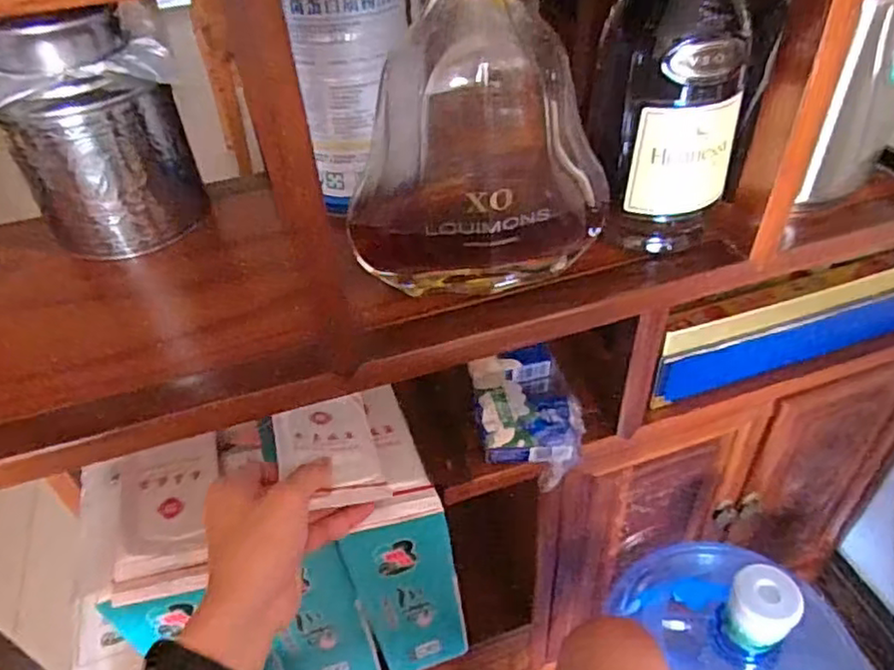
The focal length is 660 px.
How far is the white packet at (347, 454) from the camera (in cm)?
50.9
